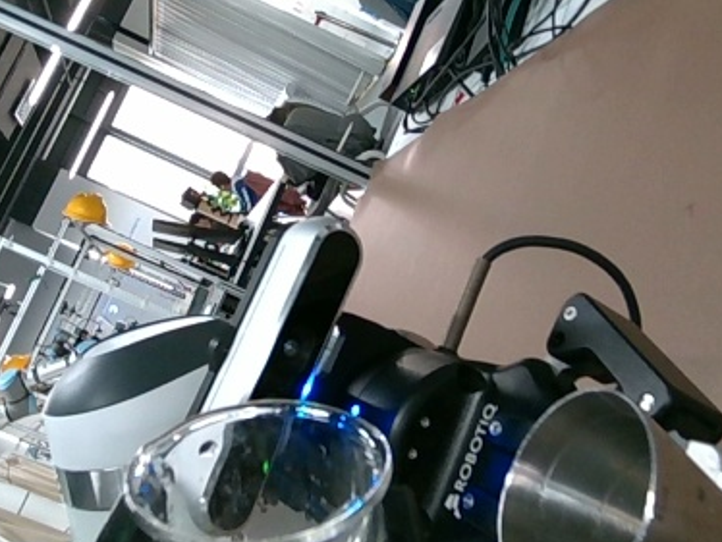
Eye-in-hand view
Q1. Which is nearer to us in this shot, point (329, 500) or point (466, 103)?
A1. Point (329, 500)

